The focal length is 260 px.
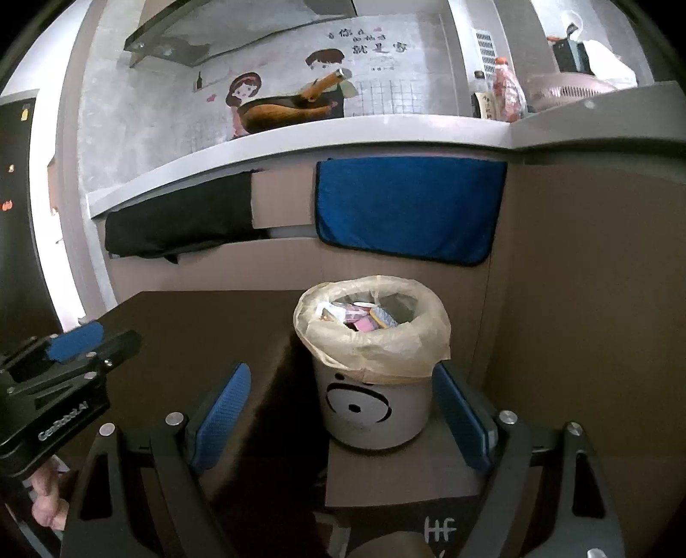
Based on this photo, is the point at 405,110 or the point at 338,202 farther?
the point at 405,110

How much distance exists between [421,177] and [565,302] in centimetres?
33.7

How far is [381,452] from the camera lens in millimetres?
457

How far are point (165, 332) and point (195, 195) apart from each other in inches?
13.27

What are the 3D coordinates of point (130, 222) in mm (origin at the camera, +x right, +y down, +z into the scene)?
(-660, -214, 609)

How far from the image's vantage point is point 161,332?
43.5 centimetres

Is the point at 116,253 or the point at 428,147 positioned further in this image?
the point at 116,253

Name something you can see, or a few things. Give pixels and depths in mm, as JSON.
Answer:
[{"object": "scouring sponge", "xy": [384, 317], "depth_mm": 471}, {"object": "white bin", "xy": [373, 412], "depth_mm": 401}]

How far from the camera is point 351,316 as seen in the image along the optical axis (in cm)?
43.3

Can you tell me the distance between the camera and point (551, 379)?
31.1 cm

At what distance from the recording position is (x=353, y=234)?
523 millimetres

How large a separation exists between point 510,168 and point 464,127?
0.413 feet

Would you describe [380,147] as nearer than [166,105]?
Yes

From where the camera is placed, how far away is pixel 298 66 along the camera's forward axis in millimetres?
825

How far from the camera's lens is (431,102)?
2.642 feet

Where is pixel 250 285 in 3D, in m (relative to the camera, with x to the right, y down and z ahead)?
(-0.228, -0.014, 0.630)

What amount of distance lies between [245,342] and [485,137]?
559 mm

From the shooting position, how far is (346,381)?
39.1cm
